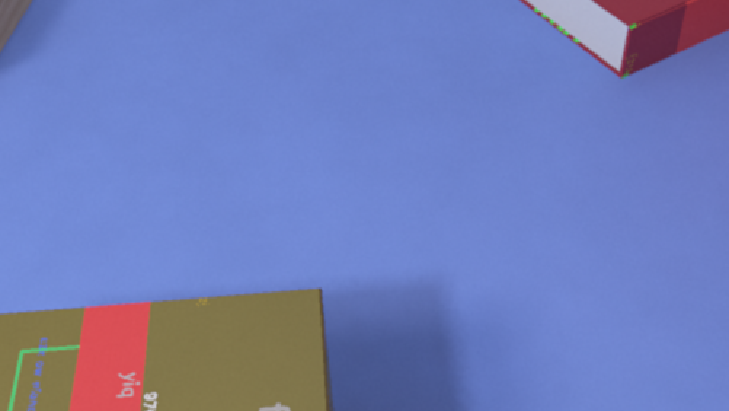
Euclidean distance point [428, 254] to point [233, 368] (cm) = 13.1
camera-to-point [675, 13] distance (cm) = 43.9
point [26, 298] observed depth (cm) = 37.2
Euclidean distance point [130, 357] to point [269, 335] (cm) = 3.8
